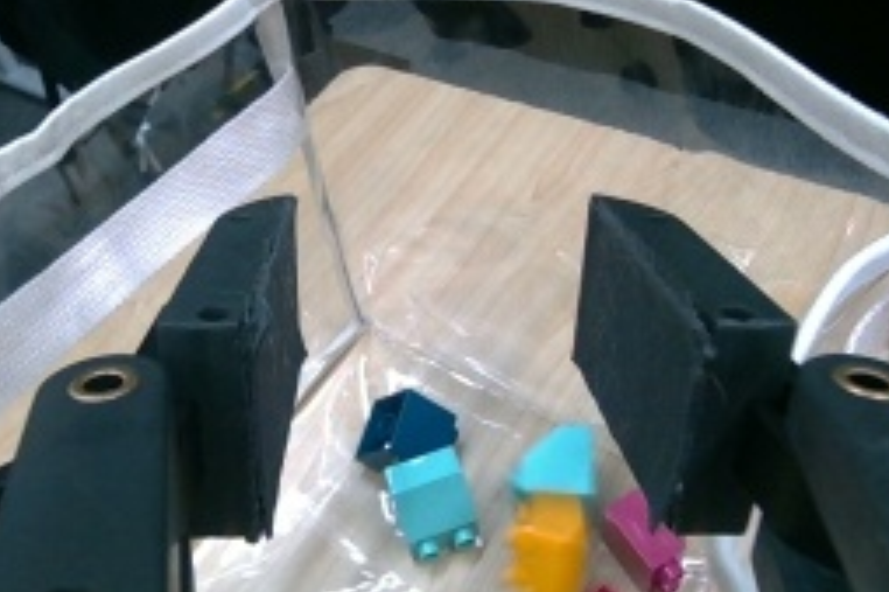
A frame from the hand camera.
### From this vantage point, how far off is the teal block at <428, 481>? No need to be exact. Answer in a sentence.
Measured from the camera, the teal block at <428, 481> is 0.32 meters away.

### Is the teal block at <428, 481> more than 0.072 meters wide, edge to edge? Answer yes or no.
no

